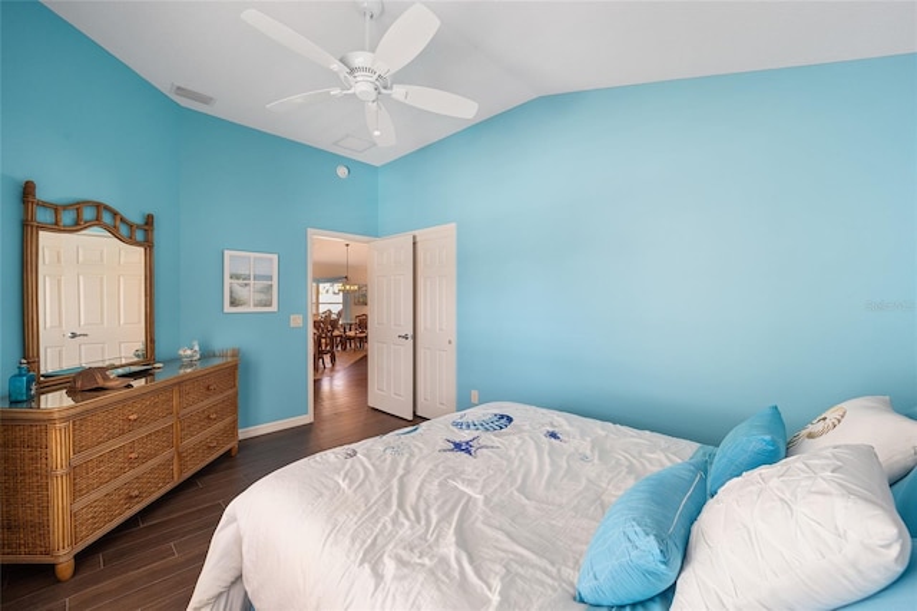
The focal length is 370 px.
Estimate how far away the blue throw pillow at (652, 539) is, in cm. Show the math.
Edge pixels: (700, 447), (641, 604)
True size ≈ 37.4 cm
Apparent size = √((700 − 641)² + (604 − 447)²) = 168 px
Distance from the camera = focal length × true size ÷ apparent size = 370 × 37.4 ÷ 168 = 82.4 cm
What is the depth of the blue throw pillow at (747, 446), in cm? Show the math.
Edge pixels: (776, 406), (709, 496)
True size ≈ 35.0 cm
Apparent size = √((776 − 709)² + (496 − 406)²) = 112 px
Distance from the camera = focal length × true size ÷ apparent size = 370 × 35.0 ÷ 112 = 115.6 cm
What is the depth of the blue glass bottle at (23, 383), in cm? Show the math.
Edge pixels: (23, 358), (21, 402)
True size ≈ 21.3 cm
Apparent size = √((23 − 21)² + (402 − 358)²) = 44 px
Distance from the camera = focal length × true size ÷ apparent size = 370 × 21.3 ÷ 44 = 179.1 cm
